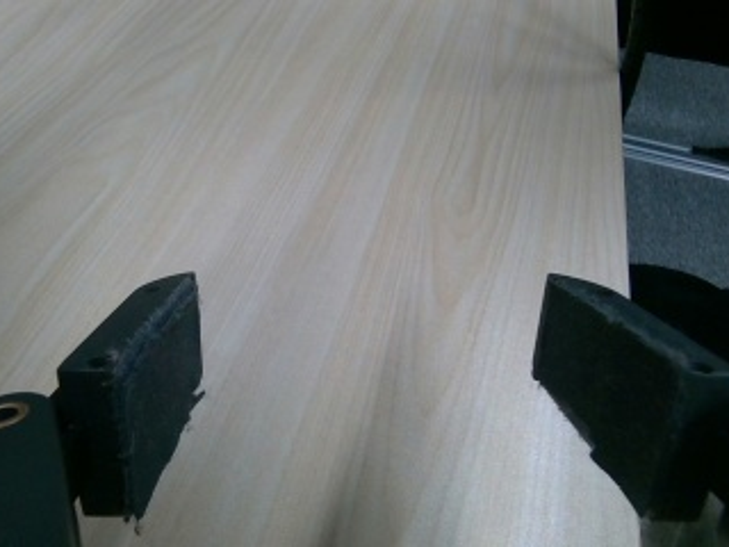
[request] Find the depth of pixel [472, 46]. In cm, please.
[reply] 31.4 centimeters
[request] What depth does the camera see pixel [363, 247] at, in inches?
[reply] 8.3 inches
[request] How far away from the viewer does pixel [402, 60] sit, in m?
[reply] 0.299 meters
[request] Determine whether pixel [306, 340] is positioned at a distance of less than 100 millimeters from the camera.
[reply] Nope
